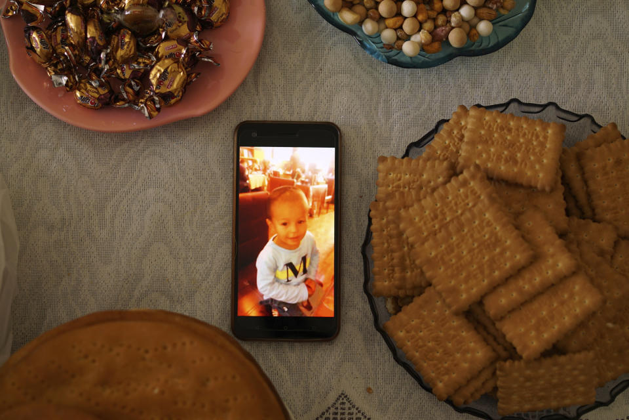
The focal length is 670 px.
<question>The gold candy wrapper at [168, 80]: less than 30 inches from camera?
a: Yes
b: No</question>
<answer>a</answer>
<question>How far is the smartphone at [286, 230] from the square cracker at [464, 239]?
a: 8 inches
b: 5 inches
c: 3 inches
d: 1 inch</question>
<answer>b</answer>
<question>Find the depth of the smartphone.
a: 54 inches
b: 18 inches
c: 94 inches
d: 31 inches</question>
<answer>b</answer>
